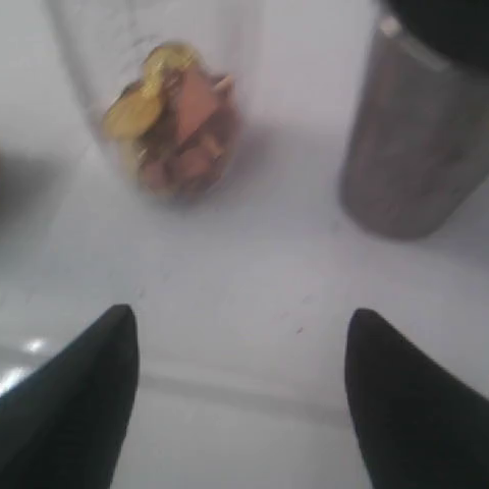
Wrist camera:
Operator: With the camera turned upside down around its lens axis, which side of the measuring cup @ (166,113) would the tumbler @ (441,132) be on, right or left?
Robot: left
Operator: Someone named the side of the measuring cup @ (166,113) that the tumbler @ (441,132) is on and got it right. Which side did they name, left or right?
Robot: right
